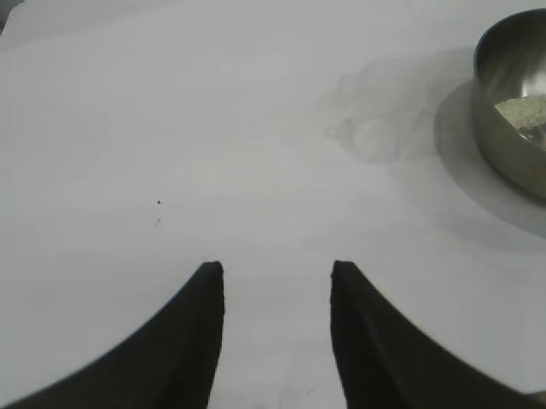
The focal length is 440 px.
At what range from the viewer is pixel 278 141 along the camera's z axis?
1.469ft

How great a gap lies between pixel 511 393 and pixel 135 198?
0.378 meters

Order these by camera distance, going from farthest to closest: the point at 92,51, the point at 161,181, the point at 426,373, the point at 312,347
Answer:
the point at 92,51 → the point at 161,181 → the point at 312,347 → the point at 426,373

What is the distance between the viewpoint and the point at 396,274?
0.367 metres

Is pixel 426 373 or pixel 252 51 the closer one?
pixel 426 373

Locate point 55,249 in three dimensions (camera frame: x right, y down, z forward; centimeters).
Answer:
(-18.8, 4.7, 37.5)

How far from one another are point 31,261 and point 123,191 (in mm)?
94

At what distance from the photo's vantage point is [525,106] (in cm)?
45.1

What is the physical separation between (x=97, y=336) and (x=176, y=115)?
0.759 feet

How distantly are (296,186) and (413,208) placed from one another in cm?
10.9

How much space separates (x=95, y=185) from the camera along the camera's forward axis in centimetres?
41.2

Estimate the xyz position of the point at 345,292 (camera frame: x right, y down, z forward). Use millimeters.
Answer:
(16, 23, 103)

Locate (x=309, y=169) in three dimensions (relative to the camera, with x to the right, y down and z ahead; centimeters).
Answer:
(3.0, -2.3, 42.7)

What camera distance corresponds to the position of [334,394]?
314mm

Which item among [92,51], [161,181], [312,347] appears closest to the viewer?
[312,347]

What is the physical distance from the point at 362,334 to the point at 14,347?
0.332 meters

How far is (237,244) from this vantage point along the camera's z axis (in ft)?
1.248

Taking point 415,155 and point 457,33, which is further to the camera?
point 457,33

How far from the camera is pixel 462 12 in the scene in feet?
1.891

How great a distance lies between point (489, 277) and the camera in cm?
36.6

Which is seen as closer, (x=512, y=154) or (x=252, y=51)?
(x=512, y=154)

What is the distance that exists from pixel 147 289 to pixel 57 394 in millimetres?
306

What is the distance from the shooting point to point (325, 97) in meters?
0.484
